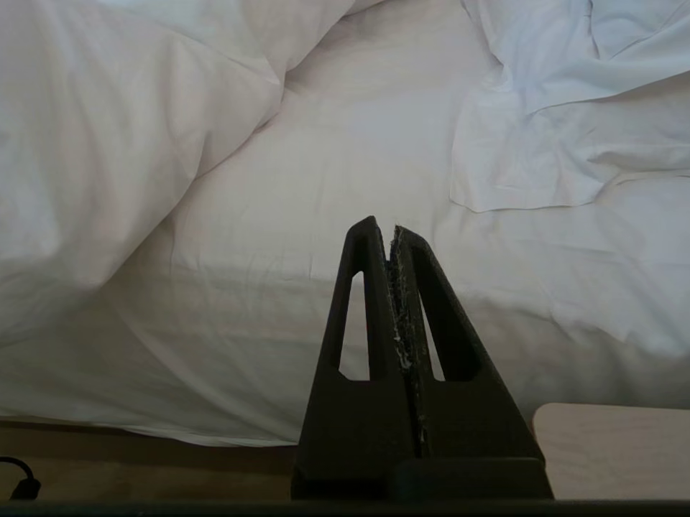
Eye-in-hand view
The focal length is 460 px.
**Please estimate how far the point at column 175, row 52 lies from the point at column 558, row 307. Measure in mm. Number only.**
382

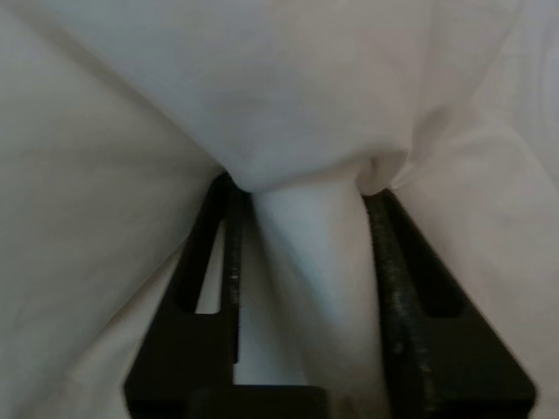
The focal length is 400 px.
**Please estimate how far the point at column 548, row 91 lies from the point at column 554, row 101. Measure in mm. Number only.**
5

